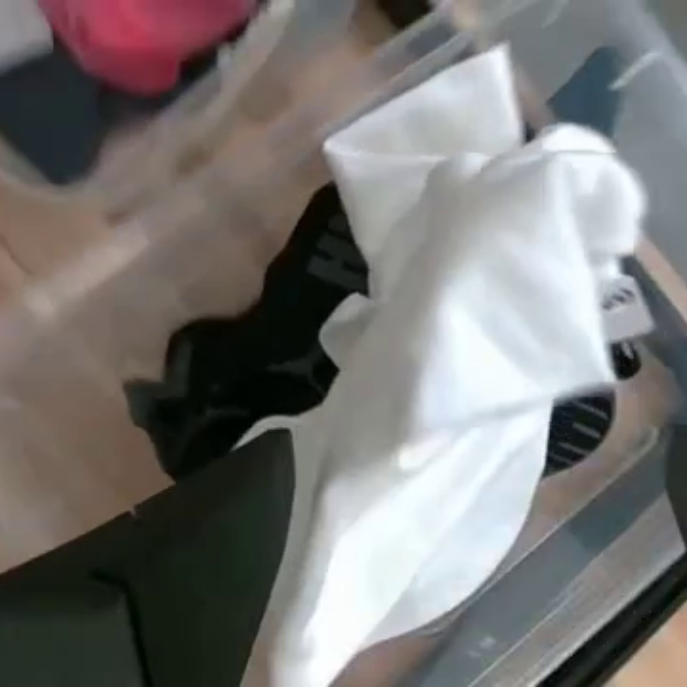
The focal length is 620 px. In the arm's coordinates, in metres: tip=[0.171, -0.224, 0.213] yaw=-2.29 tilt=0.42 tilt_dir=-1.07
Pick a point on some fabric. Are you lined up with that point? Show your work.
Fabric: at (134, 39)
Spot straight below the gripper: (384, 394)
Gap right in the image: about -0.100 m
Gap up in the image: about 0.134 m
Image right, in the arm's axes = (cos(yaw), sin(yaw)) = (cos(-2.29), sin(-2.29)) = (-0.659, -0.752)
Image up, in the arm's axes = (-sin(yaw), cos(yaw)) = (0.752, -0.659)
Move = gap right * image right + gap up * image up = -0.100 * (-0.659, -0.752) + 0.134 * (0.752, -0.659) = (0.167, -0.013) m
Goal = tip + move = (0.171, -0.224) + (0.167, -0.013) = (0.338, -0.237) m
Distance to move = sqrt(0.167^2 + (-0.013)^2) = 0.168 m
Lined up (within 0.02 m)? 0.168 >= 0.02, so no
